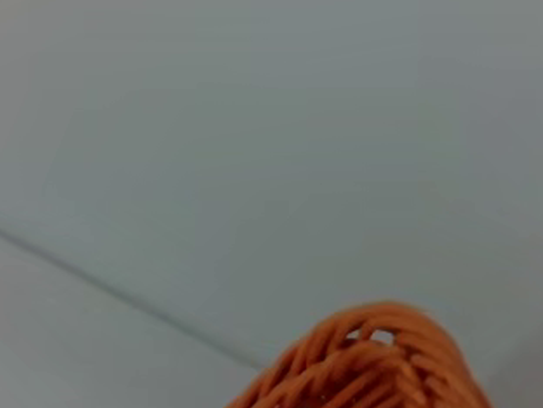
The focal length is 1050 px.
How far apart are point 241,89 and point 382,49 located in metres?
0.05

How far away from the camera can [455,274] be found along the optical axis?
0.35m

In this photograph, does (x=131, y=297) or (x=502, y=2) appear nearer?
(x=502, y=2)

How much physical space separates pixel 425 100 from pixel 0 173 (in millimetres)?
160

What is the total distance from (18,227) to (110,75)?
85 mm

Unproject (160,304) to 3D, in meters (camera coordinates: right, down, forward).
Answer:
(-0.042, 0.038, 0.400)

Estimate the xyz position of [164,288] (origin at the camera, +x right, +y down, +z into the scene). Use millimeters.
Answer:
(-40, 32, 394)

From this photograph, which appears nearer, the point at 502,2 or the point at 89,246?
the point at 502,2

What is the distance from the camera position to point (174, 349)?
411 millimetres

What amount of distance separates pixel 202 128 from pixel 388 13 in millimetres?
77

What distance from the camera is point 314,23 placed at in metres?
0.30

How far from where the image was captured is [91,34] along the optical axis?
0.33 meters

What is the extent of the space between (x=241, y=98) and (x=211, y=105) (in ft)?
0.04

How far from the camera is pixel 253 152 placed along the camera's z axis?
0.34 metres

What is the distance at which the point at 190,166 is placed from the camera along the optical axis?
0.35 metres

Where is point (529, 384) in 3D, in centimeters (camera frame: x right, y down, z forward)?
(9.2, 6.4, 36.9)

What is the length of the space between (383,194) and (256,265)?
0.06 metres

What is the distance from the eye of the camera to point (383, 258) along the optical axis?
1.152 ft

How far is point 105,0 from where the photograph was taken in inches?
12.68

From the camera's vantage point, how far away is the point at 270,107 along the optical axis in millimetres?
325
